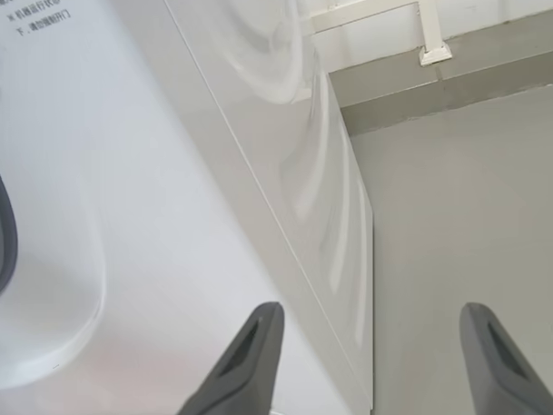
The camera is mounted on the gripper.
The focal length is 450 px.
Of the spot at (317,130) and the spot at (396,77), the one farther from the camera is the spot at (396,77).
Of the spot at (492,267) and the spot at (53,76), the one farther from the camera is the spot at (492,267).
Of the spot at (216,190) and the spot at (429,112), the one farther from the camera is the spot at (429,112).
